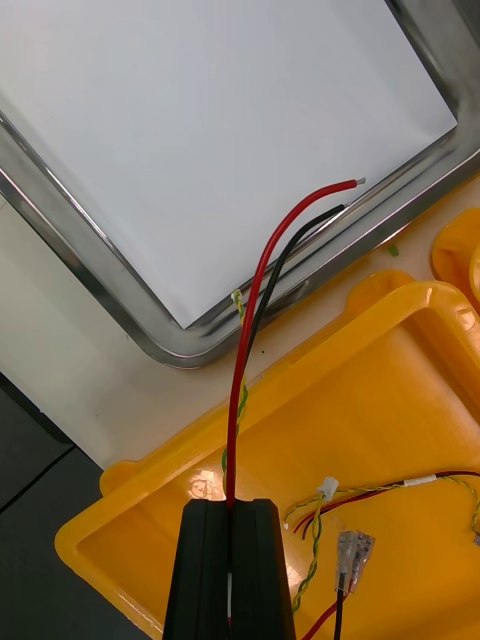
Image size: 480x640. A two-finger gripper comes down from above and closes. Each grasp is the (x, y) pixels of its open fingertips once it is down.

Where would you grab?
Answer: [[293, 180], [318, 224]]

